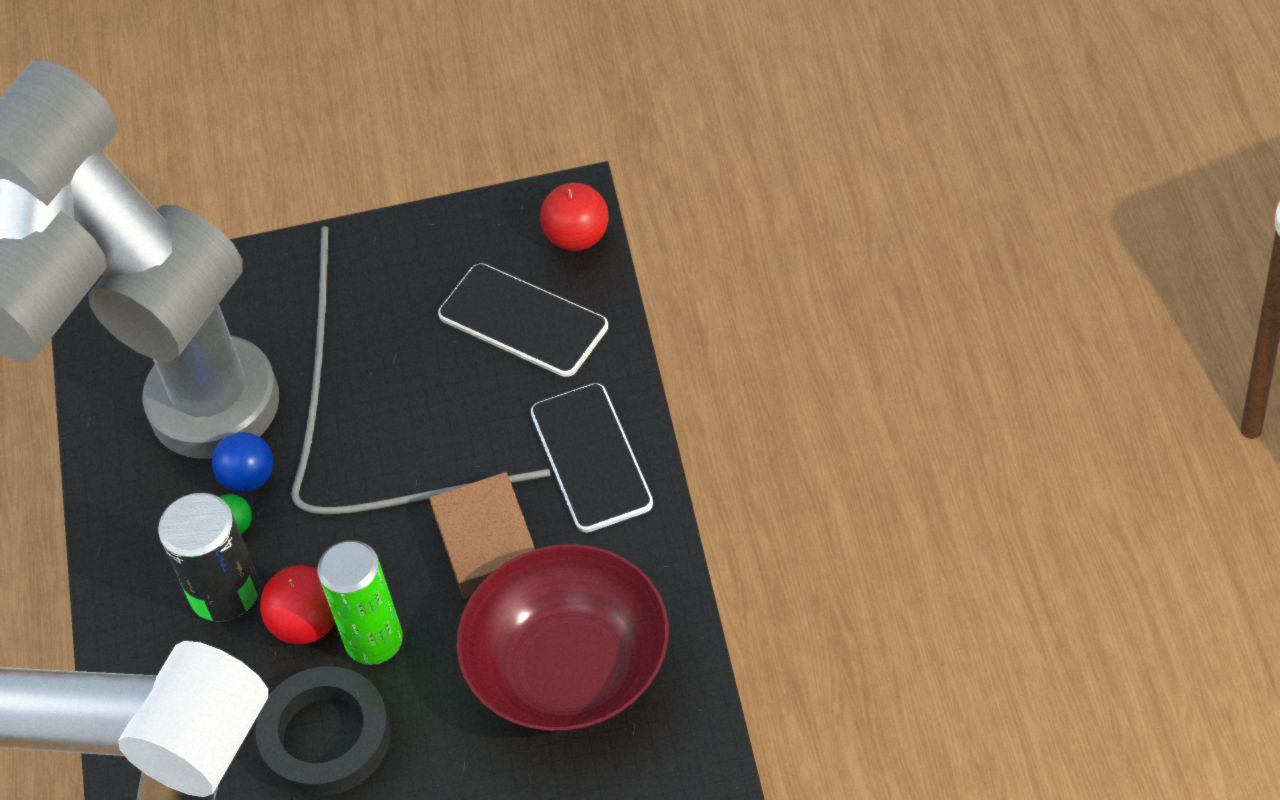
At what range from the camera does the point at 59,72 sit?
2212 mm

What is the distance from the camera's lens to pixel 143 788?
6.194 feet

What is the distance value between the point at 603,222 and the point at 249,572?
501mm

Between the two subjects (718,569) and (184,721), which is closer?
(184,721)

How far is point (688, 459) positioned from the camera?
11.333ft

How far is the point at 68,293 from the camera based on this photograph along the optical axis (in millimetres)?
2206

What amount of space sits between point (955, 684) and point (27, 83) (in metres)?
1.510

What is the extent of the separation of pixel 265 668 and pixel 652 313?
1.387 m

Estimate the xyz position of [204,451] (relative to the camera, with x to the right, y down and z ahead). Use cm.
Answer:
(-41.3, 4.9, 243.4)

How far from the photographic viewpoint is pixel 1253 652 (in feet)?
10.534

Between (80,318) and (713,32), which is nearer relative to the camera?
(80,318)

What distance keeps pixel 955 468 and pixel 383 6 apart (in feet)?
4.024

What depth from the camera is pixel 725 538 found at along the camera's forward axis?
3.377 m

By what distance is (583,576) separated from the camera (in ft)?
7.552

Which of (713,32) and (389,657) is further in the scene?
(713,32)

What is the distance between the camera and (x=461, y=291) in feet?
8.288

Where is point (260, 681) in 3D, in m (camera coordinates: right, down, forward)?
(-0.264, 0.196, 1.785)
